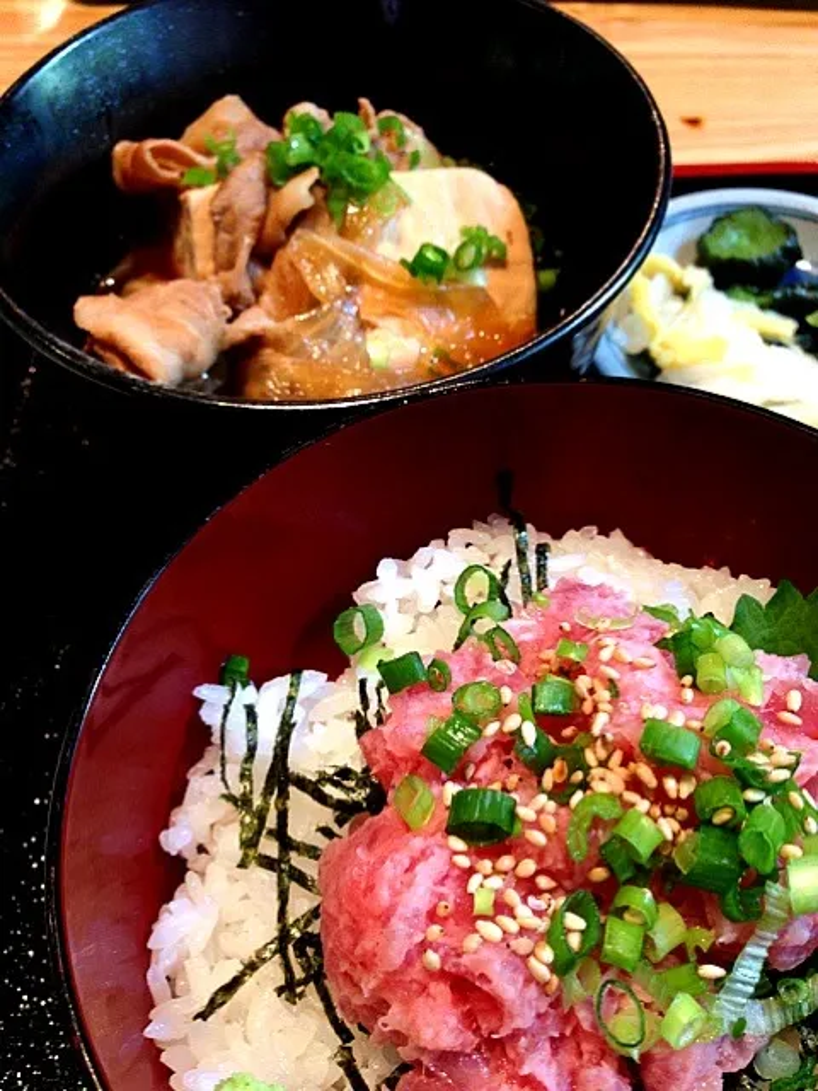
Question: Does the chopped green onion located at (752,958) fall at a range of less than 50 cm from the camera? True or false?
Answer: true

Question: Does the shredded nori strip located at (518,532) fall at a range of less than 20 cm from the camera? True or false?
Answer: false

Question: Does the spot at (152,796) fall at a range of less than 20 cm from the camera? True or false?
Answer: false

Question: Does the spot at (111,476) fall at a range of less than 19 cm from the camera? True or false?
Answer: false

